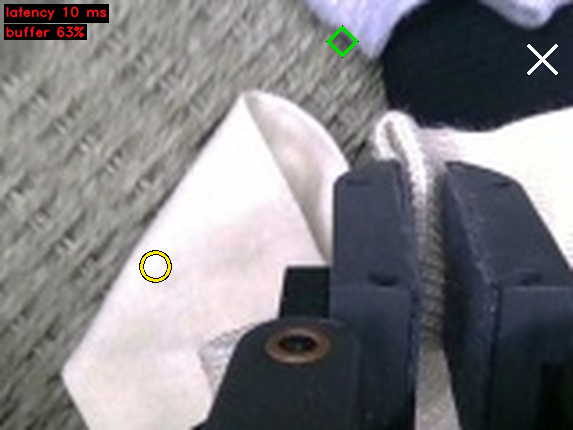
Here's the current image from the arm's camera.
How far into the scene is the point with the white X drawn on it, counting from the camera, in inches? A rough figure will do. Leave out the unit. 8
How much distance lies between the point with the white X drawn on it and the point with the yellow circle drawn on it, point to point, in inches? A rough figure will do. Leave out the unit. 5
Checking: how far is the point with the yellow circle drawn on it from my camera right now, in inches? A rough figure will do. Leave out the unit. 8
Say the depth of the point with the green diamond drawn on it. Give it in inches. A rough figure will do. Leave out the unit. 9
